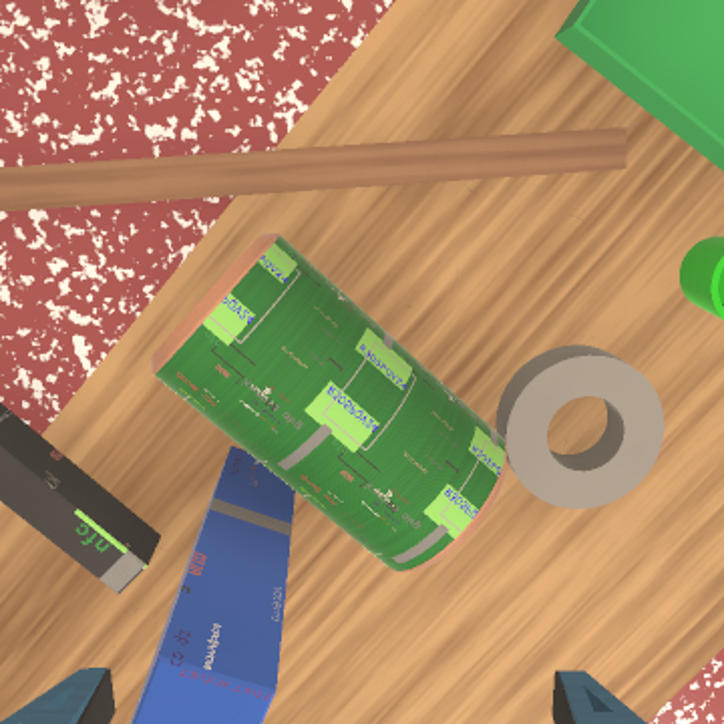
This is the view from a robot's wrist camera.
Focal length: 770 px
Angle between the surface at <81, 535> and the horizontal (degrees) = 0°
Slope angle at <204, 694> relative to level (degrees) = 0°
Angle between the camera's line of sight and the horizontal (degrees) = 76°
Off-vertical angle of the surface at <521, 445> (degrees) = 90°
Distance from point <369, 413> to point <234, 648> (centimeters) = 8.8 centimetres
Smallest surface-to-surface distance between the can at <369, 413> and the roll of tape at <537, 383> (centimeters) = 0.6 centimetres
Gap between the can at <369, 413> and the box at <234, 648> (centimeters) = 0.5 centimetres
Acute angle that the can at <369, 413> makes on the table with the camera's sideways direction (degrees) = 43°
